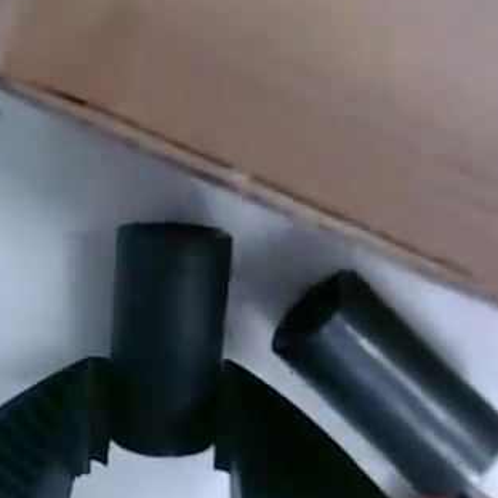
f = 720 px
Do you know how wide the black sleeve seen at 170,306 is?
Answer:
approx. 0.7in
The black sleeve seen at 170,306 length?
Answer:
approx. 1.4in
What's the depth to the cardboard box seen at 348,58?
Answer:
approx. 4.3in
